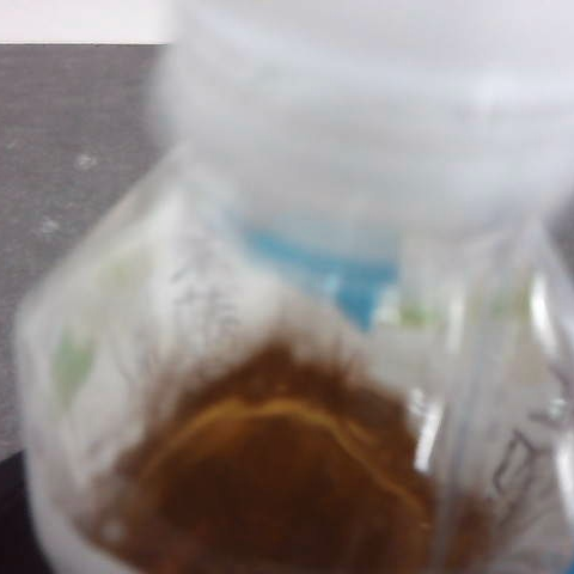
Expressed in the hand's own frame, the displacement to the amber drink at pixel [284, 477] is 0 centimeters to the left, 6 centimeters down and 6 centimeters forward.
